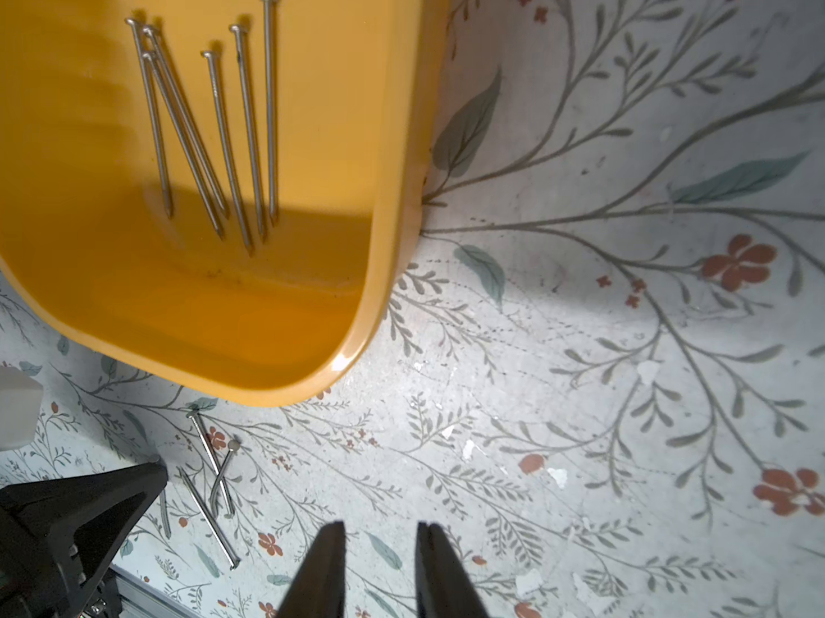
gripper-frame in-plane TCP move to the nail located at (132, 22) - Left by 10.5 cm; up by 12.3 cm
